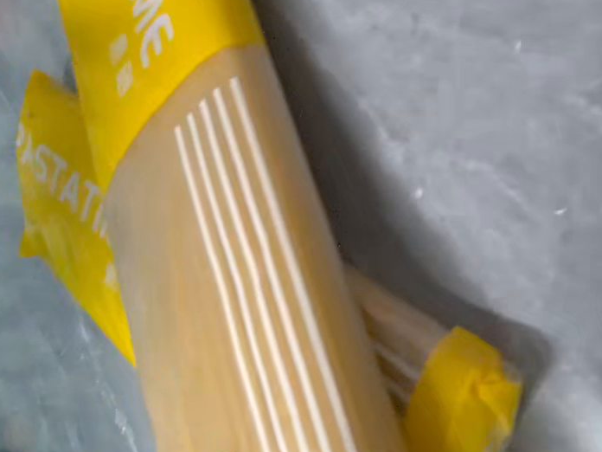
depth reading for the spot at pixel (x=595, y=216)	0.125 m
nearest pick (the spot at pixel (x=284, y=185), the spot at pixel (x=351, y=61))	the spot at pixel (x=284, y=185)
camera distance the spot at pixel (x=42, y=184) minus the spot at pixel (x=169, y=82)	0.094 m
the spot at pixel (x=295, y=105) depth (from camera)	0.197 m
